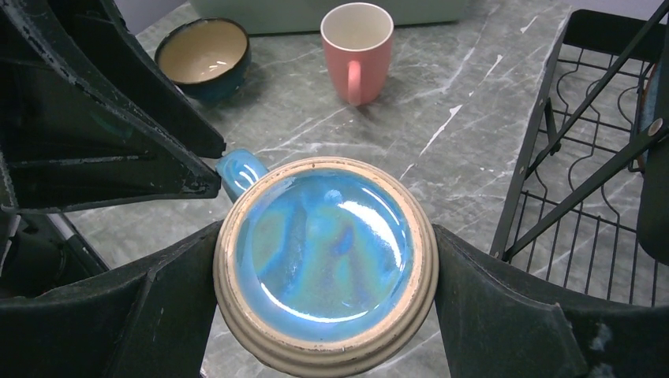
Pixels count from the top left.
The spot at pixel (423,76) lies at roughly 480 millimeters from the camera.
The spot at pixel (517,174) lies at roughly 354 millimeters from the camera.
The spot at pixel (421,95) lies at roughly 464 millimeters from the camera.
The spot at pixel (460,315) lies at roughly 105 millimeters from the camera.
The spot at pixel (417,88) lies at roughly 471 millimeters from the camera.
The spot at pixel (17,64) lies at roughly 117 millimeters from the camera.
